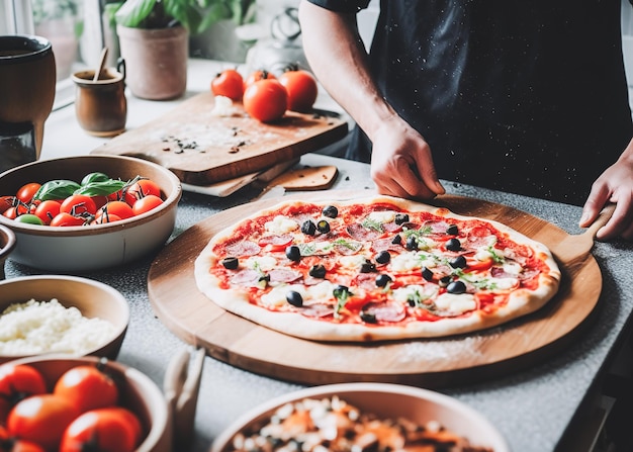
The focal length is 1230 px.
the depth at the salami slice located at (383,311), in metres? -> 1.186
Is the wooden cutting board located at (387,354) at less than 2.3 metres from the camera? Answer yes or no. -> Yes
